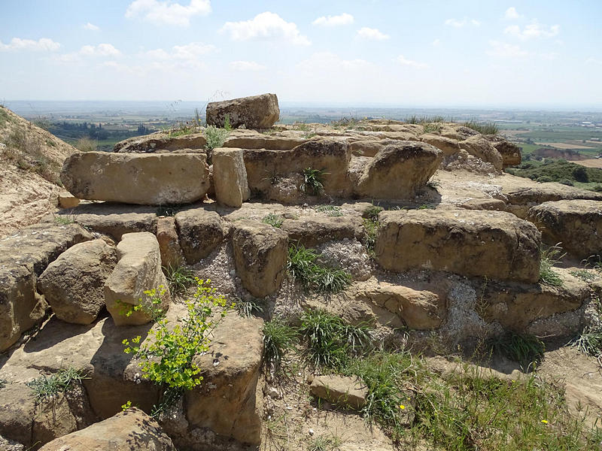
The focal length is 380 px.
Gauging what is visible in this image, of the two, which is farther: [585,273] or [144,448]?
[585,273]

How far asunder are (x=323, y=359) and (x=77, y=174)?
13.1 feet

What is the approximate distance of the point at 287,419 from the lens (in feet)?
11.7

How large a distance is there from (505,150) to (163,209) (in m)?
7.42

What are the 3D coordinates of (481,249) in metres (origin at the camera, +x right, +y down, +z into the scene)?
(2.18, 0.29, 4.58)

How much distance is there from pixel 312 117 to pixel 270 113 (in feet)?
11.2

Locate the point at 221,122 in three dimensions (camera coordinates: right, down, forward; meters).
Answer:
(-1.59, -2.05, 7.56)

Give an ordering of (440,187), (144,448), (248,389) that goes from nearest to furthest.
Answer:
(144,448) → (248,389) → (440,187)

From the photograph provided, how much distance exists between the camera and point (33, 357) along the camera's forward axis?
129 inches

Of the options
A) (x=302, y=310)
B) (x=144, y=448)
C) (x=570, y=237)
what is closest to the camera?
(x=144, y=448)

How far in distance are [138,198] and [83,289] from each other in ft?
5.92

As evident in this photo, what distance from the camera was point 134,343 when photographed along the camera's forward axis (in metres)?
3.43

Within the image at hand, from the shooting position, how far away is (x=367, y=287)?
4.61 metres

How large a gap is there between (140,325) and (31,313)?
99 cm

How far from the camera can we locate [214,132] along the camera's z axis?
244 inches

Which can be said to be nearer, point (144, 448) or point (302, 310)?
point (144, 448)

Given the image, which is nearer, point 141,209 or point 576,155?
point 141,209

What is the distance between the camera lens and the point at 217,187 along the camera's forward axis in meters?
5.33

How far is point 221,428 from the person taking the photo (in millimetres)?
3189

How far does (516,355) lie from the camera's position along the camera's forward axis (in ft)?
14.2

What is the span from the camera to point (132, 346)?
3414mm

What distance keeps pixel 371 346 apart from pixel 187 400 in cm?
205

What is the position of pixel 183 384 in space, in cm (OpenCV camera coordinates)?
(-91, 124, 294)
